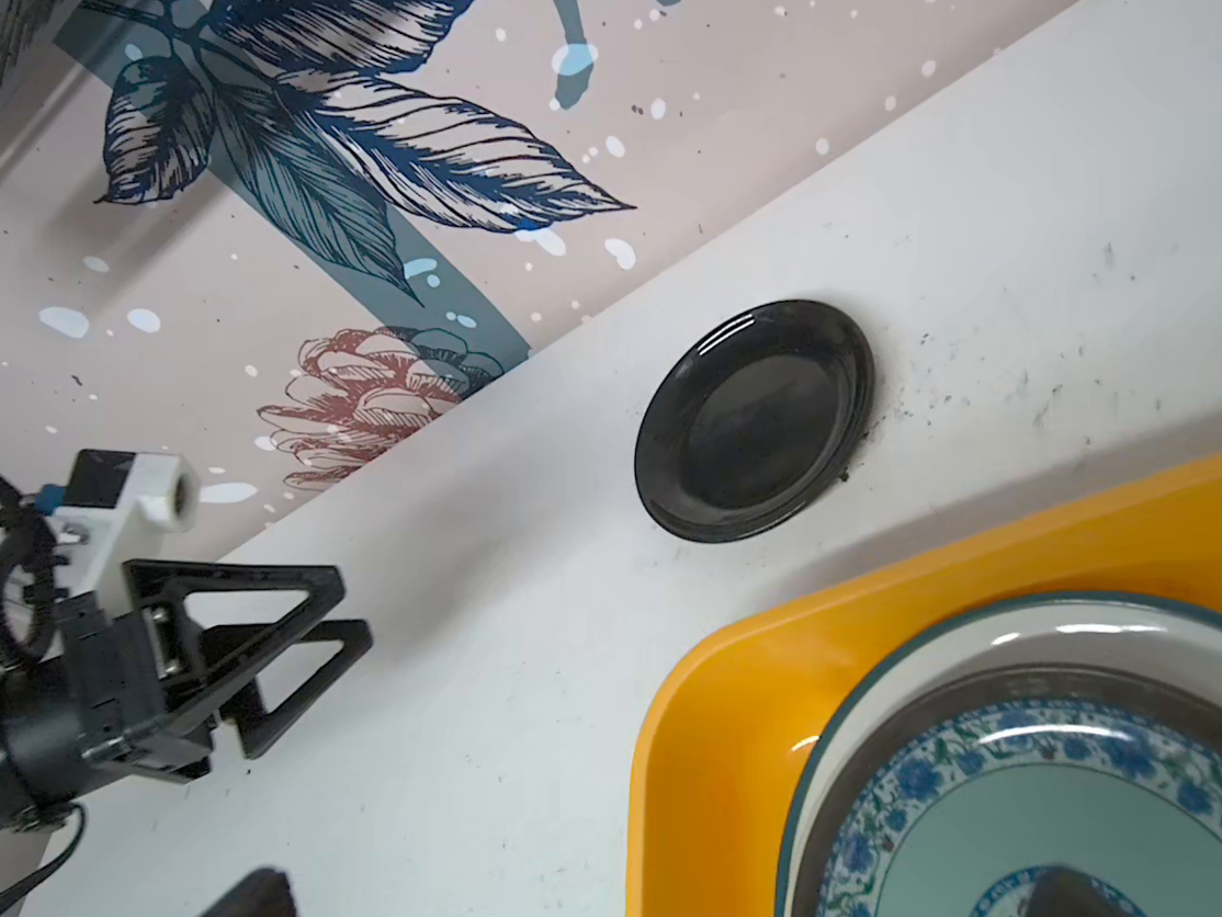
- Can you estimate how wide the black plate at pixel (756,417) actually is in m? Reply in plain English.
- 0.148 m, roughly.
- How far does the camera sit from the black plate at pixel (756,417) in m? Reply in plain English.
- 0.428 m.
